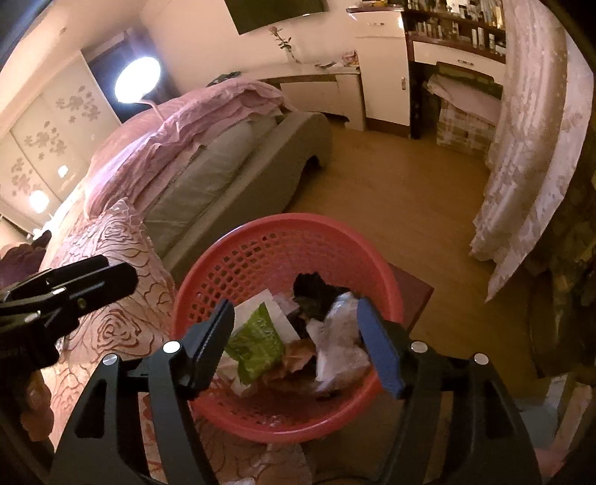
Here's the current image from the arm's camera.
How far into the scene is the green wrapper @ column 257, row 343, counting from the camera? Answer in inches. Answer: around 7.1 in
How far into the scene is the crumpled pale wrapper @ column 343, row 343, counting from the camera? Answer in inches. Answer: around 6.7 in
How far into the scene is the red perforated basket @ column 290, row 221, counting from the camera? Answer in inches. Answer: around 9.0 in
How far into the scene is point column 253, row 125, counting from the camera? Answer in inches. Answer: around 32.0 in
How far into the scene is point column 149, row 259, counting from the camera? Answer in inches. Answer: around 11.2 in
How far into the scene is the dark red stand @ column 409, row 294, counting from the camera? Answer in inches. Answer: around 12.7 in
